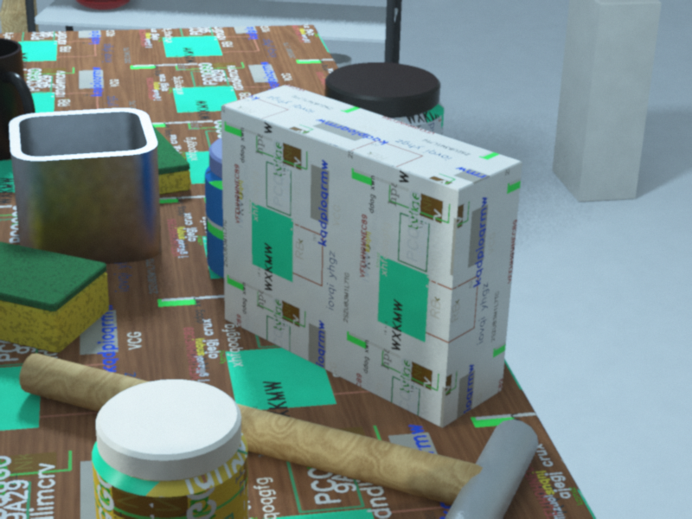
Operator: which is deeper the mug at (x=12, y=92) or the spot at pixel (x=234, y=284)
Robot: mug at (x=12, y=92)
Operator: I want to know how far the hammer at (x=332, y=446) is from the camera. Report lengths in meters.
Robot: 0.735
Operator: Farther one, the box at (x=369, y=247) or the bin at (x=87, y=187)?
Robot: bin
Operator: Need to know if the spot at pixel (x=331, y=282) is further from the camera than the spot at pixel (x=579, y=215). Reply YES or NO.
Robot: NO.
